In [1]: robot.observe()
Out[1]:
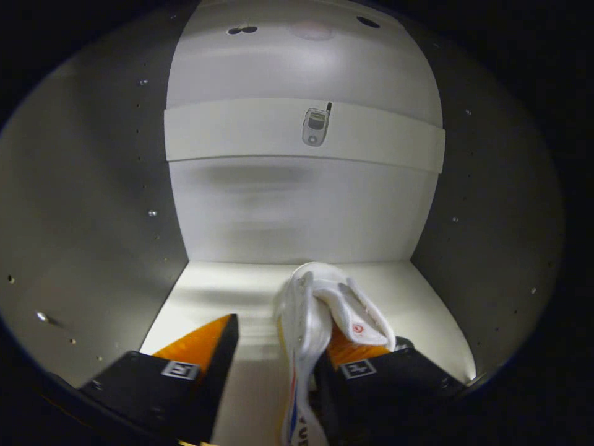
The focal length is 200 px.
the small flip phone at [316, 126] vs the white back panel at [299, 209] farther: The white back panel
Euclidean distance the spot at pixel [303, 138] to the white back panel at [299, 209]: 93 mm
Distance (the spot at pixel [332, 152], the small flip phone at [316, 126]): 37 mm
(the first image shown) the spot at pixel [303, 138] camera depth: 195 mm
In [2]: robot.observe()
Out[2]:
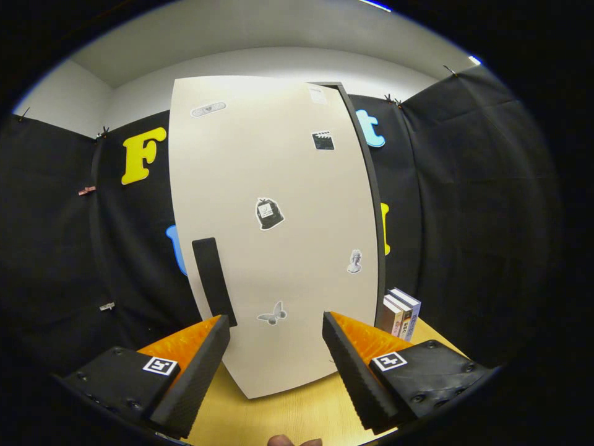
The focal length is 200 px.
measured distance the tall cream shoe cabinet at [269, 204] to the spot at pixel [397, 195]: 747 mm
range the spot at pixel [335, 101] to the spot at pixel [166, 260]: 850 mm
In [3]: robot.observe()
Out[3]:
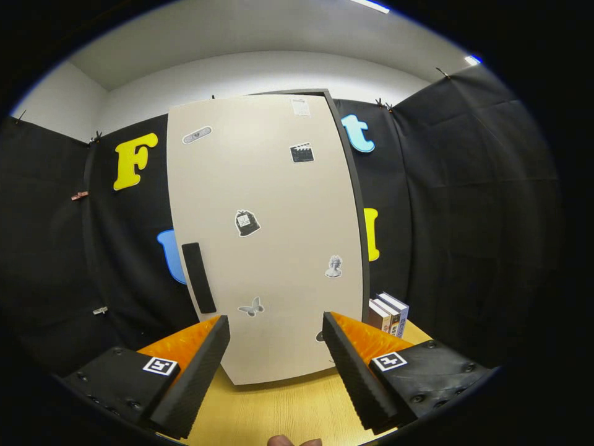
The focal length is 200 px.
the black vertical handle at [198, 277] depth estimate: 278 mm
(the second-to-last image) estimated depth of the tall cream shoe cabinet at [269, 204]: 271 mm
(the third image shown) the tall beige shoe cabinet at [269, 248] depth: 319 mm
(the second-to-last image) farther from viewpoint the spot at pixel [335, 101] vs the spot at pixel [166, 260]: The spot at pixel [166, 260]
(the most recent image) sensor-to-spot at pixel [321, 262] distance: 341 mm
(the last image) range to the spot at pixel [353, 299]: 359 mm
